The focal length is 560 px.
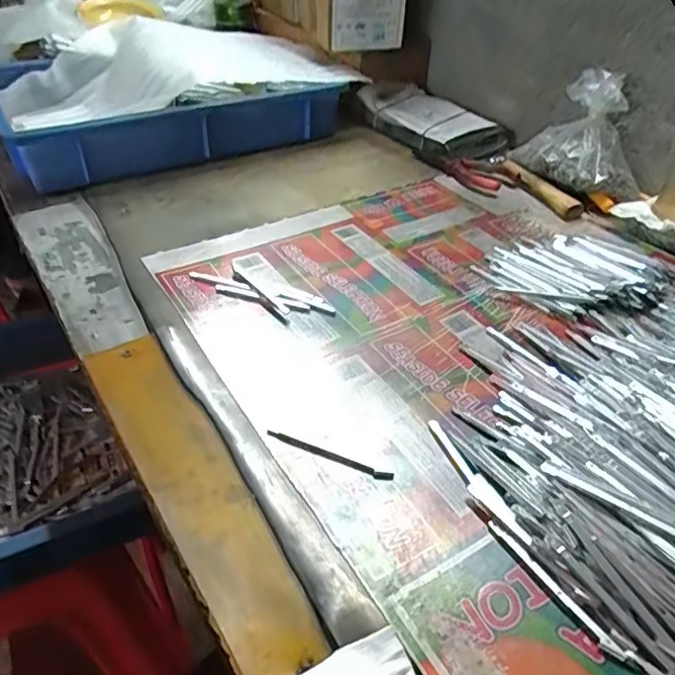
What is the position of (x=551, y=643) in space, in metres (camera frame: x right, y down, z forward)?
(0.109, 0.157, 0.288)

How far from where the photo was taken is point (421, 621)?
0.952 ft

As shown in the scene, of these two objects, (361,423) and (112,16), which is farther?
(112,16)

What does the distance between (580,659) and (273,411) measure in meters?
0.232

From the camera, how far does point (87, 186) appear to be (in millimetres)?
649

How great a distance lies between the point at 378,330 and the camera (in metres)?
0.474

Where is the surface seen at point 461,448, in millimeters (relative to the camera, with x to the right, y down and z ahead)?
(83, 74, 376)

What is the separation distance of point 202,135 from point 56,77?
279mm

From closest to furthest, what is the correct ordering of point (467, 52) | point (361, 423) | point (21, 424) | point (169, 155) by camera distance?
point (361, 423) → point (21, 424) → point (169, 155) → point (467, 52)

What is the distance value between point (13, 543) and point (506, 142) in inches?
27.92

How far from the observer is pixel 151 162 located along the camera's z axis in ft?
2.286

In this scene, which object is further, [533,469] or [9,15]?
[9,15]

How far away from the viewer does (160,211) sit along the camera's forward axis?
63.1 centimetres

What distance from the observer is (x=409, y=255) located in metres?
0.566

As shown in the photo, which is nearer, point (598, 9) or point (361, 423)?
point (361, 423)

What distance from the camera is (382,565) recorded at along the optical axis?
314mm

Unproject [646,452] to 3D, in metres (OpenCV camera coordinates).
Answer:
(0.185, 0.069, 0.338)

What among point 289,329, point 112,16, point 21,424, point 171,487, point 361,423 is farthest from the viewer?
point 112,16

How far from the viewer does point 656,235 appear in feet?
1.888

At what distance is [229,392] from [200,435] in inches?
1.74

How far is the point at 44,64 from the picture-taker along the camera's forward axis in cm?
78.6

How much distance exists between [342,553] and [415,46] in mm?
742
